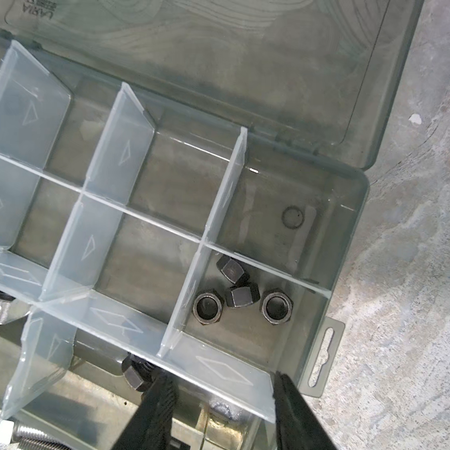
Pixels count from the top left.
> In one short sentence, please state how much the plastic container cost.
The price of the container cannot be determined from the photo.
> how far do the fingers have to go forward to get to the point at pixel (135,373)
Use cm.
5.9 cm
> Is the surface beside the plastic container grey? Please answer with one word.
Yes
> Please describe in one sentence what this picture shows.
The picture shows an open, translucent plastic organizer with divided compartments, one of which holds several metal nuts, with dark gripper fingers visible at the bottom edge.
